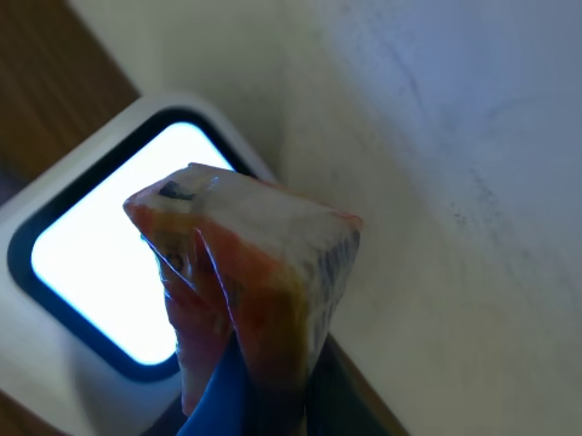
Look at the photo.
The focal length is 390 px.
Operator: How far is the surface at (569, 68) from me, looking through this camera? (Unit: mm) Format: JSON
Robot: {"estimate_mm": 133}
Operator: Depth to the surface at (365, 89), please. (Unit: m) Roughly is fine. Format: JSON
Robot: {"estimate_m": 0.17}
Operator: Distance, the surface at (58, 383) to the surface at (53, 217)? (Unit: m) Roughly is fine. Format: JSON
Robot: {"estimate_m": 0.05}
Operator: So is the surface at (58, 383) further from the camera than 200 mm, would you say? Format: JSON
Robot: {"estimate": false}
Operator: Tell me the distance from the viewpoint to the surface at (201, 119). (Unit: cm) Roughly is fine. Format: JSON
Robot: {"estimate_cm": 15}
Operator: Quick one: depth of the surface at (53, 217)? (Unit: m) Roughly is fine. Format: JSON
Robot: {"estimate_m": 0.12}
